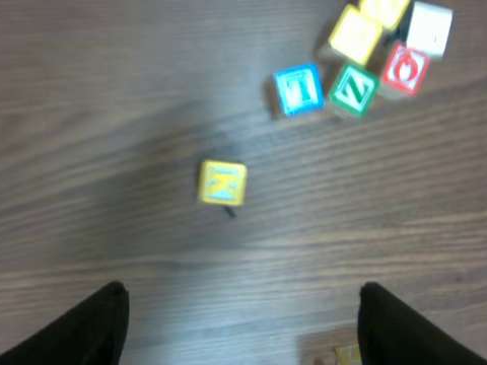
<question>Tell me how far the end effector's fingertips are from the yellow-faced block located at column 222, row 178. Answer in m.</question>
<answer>roughly 0.144 metres</answer>
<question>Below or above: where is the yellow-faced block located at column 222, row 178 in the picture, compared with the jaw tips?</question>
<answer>above</answer>
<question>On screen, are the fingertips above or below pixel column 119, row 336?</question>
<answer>above</answer>
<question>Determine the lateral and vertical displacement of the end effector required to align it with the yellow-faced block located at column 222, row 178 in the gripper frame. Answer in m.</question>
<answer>left by 0.011 metres, down by 0.028 metres</answer>
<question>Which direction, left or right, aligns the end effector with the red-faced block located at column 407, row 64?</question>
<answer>right</answer>
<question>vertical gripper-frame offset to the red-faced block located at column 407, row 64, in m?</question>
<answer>up by 0.045 metres</answer>
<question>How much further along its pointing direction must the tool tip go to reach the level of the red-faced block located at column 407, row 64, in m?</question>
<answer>roughly 0.180 metres</answer>
